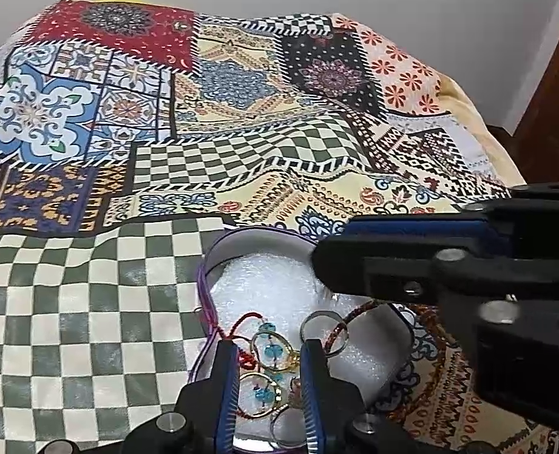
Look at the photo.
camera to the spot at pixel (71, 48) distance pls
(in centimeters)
approximately 36.2 cm
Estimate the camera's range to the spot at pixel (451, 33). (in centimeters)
approximately 142.4 cm
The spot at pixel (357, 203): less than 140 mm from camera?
no
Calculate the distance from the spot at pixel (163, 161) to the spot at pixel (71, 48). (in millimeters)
approximately 224 mm
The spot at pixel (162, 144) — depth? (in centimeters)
approximately 34.1 cm
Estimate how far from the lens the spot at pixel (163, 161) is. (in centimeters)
approximately 31.0 cm
